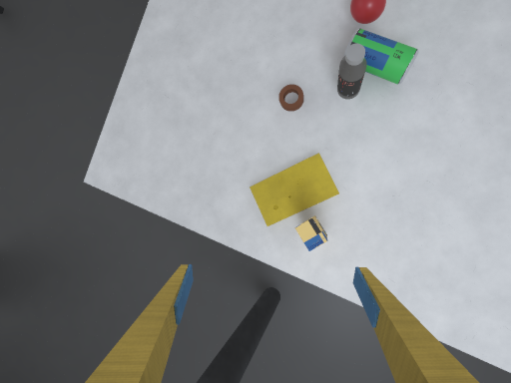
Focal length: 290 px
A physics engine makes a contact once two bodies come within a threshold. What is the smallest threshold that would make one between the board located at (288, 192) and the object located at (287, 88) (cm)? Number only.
11

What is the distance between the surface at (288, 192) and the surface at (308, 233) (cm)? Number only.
15

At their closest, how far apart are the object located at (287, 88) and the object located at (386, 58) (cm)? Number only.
10

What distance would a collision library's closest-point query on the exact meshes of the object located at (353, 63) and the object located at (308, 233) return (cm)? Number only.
25

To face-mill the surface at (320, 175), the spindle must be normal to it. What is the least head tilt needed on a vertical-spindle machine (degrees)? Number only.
0

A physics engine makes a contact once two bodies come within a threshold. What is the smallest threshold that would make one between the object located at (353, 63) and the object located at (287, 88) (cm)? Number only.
7

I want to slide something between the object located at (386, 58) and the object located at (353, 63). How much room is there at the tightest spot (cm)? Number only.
1

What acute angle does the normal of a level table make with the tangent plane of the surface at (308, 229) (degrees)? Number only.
90

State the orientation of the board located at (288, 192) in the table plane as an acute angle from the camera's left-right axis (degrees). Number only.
25

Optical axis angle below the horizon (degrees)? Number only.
76

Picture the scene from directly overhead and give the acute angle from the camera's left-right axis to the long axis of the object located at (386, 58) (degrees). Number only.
29

